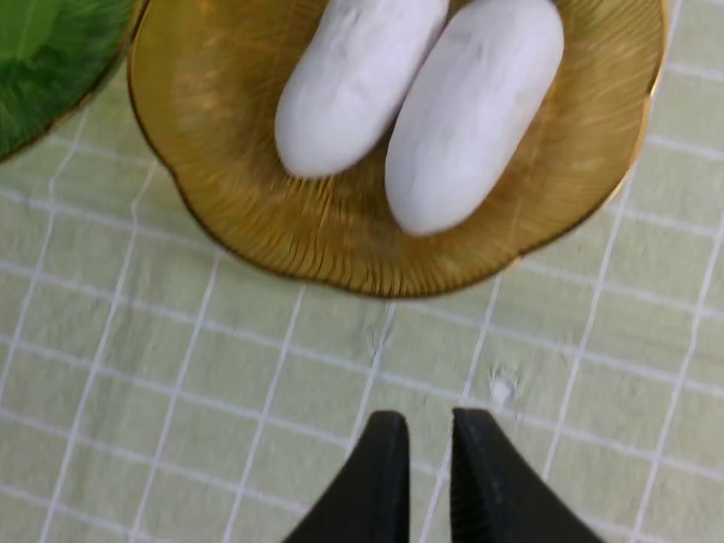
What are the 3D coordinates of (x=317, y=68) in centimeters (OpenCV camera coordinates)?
(-2.0, -9.0, 30.8)

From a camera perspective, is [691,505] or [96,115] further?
[96,115]

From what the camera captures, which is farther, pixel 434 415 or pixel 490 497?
pixel 434 415

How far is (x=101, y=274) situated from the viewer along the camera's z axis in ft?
1.245

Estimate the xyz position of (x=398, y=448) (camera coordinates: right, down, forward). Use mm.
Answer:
(5, 26, 98)

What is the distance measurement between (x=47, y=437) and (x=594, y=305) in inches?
11.70

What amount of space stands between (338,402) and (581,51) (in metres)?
0.212

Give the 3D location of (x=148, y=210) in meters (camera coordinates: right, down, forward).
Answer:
(-0.113, -0.033, 0.375)

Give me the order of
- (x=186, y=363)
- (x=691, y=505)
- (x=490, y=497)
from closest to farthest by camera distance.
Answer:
(x=490, y=497) → (x=691, y=505) → (x=186, y=363)

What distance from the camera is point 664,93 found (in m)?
0.333

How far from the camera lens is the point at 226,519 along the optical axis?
0.359 metres

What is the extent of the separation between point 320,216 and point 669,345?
7.19 inches

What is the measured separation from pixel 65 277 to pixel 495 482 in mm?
346

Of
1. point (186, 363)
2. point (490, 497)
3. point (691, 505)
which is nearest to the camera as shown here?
point (490, 497)

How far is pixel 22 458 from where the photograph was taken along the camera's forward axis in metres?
0.384

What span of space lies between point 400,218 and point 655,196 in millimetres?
127

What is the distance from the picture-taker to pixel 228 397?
0.362 meters

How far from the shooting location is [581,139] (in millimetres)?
320

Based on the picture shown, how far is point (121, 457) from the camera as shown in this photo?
37.2 centimetres

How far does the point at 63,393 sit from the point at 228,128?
16.8cm

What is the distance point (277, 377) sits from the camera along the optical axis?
0.357m

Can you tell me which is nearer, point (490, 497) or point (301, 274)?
point (490, 497)

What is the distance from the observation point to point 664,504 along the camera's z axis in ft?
1.040
